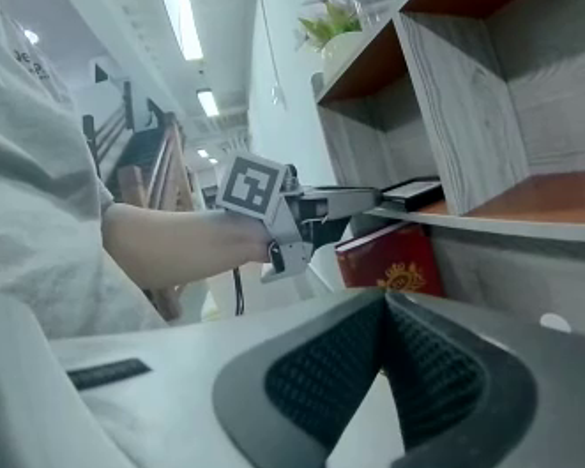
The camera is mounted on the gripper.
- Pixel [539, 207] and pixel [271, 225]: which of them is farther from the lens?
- Pixel [271, 225].
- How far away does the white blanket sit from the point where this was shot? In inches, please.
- Not in this picture.
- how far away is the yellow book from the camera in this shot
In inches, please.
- Not in frame.
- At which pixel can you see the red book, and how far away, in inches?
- [391, 262], 18.2 inches
